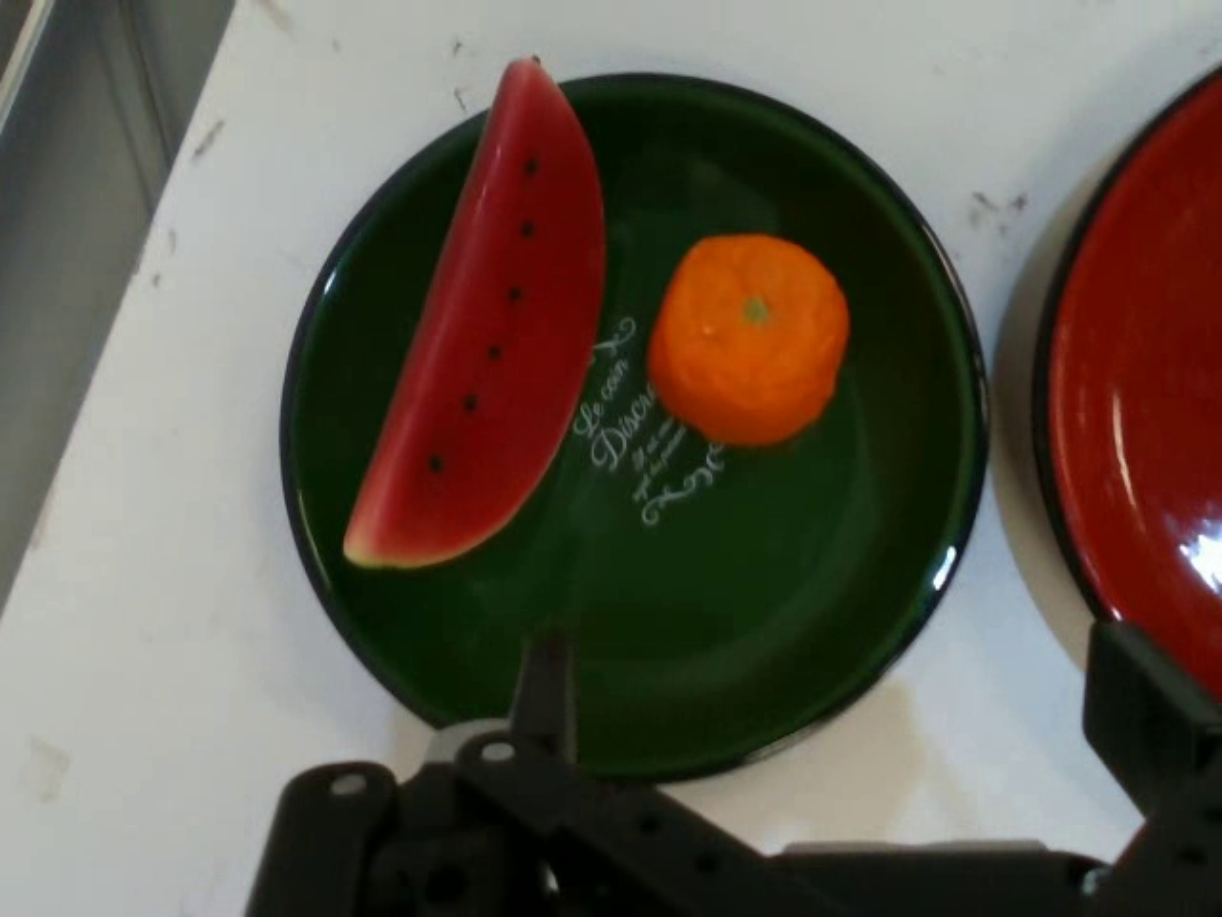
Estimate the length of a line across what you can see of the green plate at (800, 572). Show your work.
True span ≈ 18.0 cm
Opposite edges: (577, 623), (733, 86)
Span in the image = √((733 − 577)² + (623 − 86)²) = 559 px
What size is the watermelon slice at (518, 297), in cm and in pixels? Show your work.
True span ≈ 14.0 cm
Opposite edges: (427, 566), (579, 121)
Span in the image = √((579 − 427)² + (566 − 121)²) = 470 px
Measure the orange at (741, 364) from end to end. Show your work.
True span ≈ 6.8 cm
Opposite edges: (717, 444), (781, 240)
Span in the image = √((781 − 717)² + (444 − 240)²) = 214 px
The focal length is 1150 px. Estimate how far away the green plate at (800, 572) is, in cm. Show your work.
Distance = focal length × true span / span in the image = 1150 × 18.0 / 559 = 37.0 cm
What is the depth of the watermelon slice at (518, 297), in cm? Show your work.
Distance = focal length × true span / span in the image = 1150 × 14.0 / 470 = 34.3 cm
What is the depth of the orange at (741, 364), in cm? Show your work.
Distance = focal length × true span / span in the image = 1150 × 6.8 / 214 = 36.5 cm
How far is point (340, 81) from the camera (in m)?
0.430
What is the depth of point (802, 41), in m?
0.404
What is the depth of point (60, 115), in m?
0.661
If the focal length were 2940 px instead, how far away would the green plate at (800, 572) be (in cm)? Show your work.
Distance = focal length × true span / span in the image = 2940 × 18.0 / 559 = 94.7 cm
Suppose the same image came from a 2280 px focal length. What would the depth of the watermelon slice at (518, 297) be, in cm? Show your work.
Distance = focal length × true span / span in the image = 2280 × 14.0 / 470 = 67.9 cm
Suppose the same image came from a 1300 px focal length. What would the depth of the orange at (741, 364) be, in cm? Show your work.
Distance = focal length × true span / span in the image = 1300 × 6.8 / 214 = 41.3 cm
